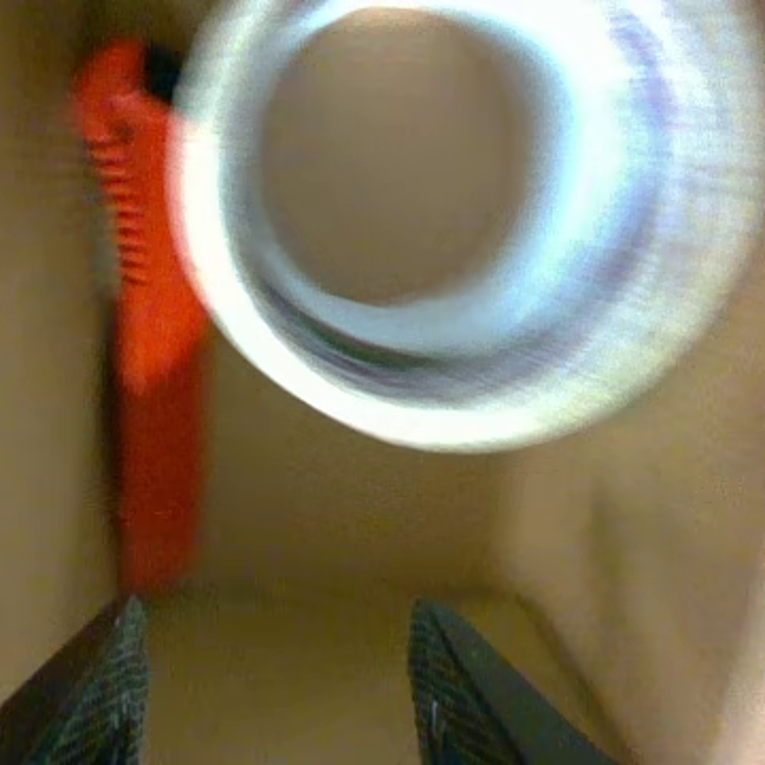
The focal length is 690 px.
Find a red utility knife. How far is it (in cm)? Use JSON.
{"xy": [124, 88], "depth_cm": 16.8}
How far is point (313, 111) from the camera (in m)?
0.181
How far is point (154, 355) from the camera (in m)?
0.195
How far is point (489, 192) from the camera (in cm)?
18.7
